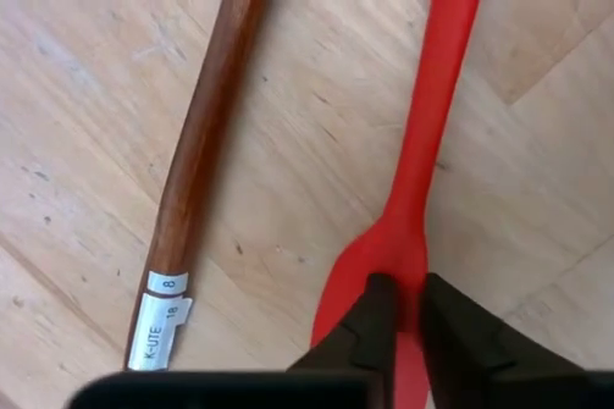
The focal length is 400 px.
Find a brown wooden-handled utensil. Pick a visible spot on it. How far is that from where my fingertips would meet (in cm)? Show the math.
Where the fingertips would meet: pixel (404, 291), depth ≈ 10.9 cm
Brown wooden-handled utensil: pixel (161, 309), depth ≈ 11.4 cm
Ahead = object depth − fingertip depth = 11.4 − 10.9 = 0.5 cm
Right of the fingertips ≈ -7.0 cm
Down from the fingertips ≈ 0.6 cm
Distance = √(ahead² + right² + down²) = √(0.5² + (-7.0)² + 0.6²) = 7.0 cm
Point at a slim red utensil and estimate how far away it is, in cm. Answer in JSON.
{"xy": [386, 250], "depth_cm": 10.6}
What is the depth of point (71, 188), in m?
0.12
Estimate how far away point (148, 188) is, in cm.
11.4
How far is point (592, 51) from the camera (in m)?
0.09
